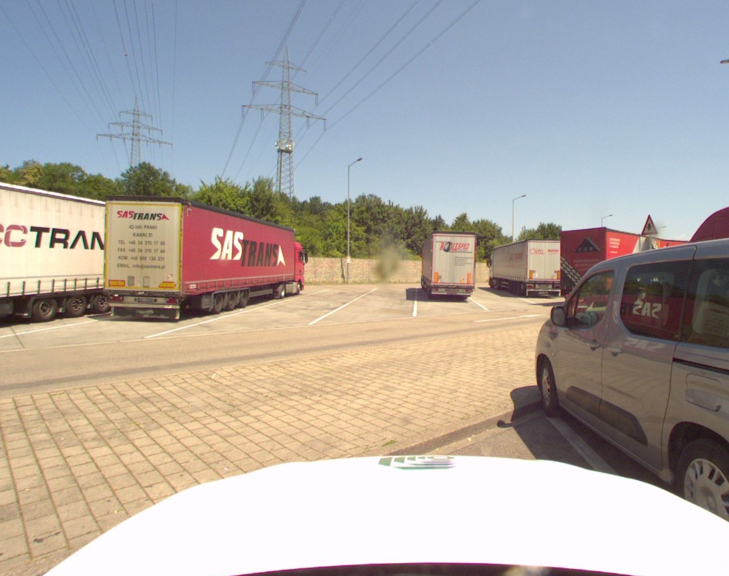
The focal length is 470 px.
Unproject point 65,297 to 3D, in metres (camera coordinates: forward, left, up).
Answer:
(16.55, 9.76, -0.28)

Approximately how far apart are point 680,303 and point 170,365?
778 centimetres

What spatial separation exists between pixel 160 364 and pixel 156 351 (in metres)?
1.84

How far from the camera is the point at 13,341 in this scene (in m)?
12.3

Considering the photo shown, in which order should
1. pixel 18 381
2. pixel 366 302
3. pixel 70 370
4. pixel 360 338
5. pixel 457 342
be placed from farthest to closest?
pixel 366 302 > pixel 360 338 > pixel 457 342 > pixel 70 370 > pixel 18 381

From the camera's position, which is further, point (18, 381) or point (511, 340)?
point (511, 340)

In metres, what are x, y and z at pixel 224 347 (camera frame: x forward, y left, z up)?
(10.70, 3.03, -1.29)

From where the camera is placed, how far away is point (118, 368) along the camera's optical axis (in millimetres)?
8277

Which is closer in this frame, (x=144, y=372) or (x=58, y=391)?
(x=58, y=391)

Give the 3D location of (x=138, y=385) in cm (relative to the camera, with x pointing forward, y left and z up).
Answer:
(628, 282, -122)

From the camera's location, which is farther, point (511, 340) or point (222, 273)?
point (222, 273)

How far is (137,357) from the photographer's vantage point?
9544 mm

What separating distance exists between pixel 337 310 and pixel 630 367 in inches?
708

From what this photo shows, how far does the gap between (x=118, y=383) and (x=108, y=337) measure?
747 centimetres

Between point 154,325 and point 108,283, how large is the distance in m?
2.33

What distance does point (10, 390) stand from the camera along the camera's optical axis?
6724mm

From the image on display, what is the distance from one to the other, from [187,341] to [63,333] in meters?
4.27

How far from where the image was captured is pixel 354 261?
50.2 m

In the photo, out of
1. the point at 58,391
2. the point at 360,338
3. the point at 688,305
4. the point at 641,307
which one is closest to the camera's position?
the point at 688,305

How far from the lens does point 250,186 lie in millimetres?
46361

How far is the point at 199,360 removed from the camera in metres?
9.09

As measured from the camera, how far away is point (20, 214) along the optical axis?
14.6 meters

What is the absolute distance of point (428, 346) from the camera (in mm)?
9308
